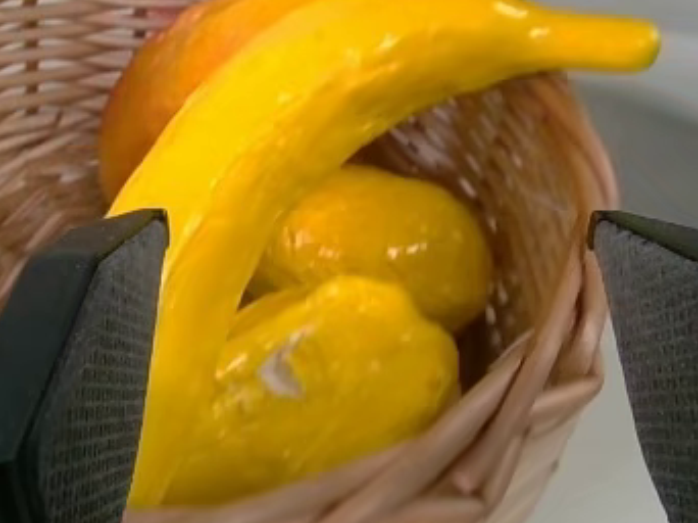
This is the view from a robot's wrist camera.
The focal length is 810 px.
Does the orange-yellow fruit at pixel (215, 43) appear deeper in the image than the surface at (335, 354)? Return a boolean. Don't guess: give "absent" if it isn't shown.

true

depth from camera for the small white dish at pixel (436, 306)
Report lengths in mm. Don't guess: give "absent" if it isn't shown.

absent

